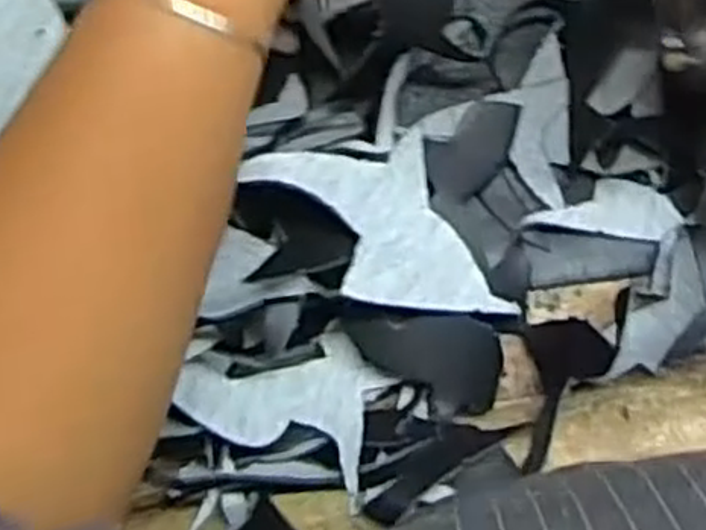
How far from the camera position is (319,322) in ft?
1.384

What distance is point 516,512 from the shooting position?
30.4cm

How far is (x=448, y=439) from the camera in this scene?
41.1cm

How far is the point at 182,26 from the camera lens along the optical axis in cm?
31.1

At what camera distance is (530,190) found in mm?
445

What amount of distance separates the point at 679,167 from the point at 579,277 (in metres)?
0.067

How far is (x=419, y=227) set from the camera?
42.3cm

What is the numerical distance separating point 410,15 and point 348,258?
4.00 inches

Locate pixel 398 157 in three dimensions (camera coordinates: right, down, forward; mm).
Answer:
(20, -45, 428)

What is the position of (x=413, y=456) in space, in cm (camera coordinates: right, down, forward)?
(2.5, 7.4, 40.6)

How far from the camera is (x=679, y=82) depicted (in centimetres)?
43.4

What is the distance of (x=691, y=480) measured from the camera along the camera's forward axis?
0.975ft

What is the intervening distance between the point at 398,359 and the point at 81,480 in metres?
0.150

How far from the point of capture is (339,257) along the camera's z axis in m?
0.405

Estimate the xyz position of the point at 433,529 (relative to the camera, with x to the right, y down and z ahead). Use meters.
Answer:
(0.025, 0.076, 0.305)

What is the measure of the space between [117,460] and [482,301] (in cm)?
16.0
